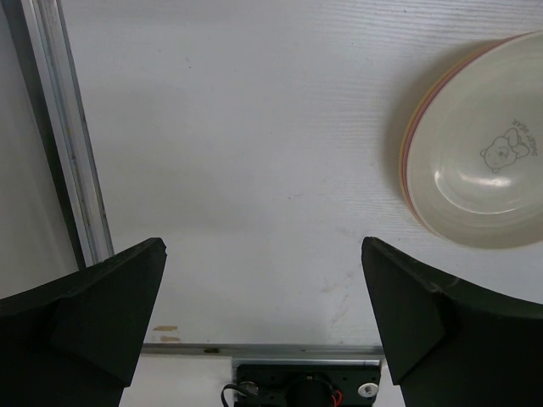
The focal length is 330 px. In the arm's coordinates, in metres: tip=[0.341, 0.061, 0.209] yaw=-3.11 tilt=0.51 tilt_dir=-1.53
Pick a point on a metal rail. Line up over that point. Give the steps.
Metal rail: at (63, 127)
Going straight down, the gripper lands at: (268, 152)
Error right in the picture ≈ -0.205 m
Error up in the picture ≈ 0.025 m
Picture right, in the arm's axes = (cos(yaw), sin(yaw)) = (cos(-3.11), sin(-3.11)) = (-1.000, -0.032)
Picture up, in the arm's axes = (-sin(yaw), cos(yaw)) = (0.032, -1.000)
Move = error right · picture right + error up · picture up = -0.205 · (-1.000, -0.032) + 0.025 · (0.032, -1.000) = (0.206, -0.018) m
Goal = tip + move = (0.341, 0.061) + (0.206, -0.018) = (0.547, 0.043) m
Length of the move = √(0.206² + (-0.018)²) = 0.207 m
Lined up before moving (within 0.02 m)? 0.207 ≥ 0.02, so no
